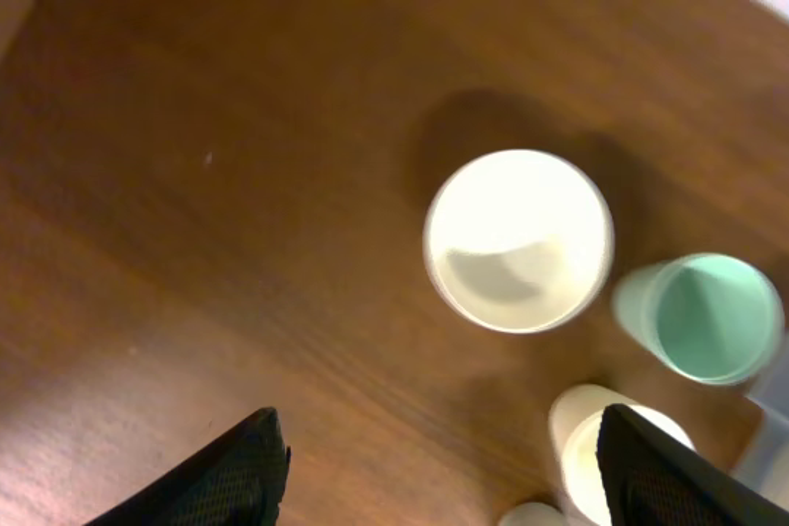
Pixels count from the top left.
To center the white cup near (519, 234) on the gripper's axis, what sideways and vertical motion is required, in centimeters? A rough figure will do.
Right: 5 cm; down: 7 cm.
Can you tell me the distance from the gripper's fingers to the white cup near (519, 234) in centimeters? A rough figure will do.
28 cm.
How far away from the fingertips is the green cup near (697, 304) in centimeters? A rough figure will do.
31 cm.
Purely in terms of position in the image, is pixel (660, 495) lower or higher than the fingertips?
Lower.
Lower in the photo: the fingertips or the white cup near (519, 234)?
The fingertips.
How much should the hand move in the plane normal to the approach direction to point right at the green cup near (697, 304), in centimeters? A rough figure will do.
Right: 18 cm; down: 10 cm.
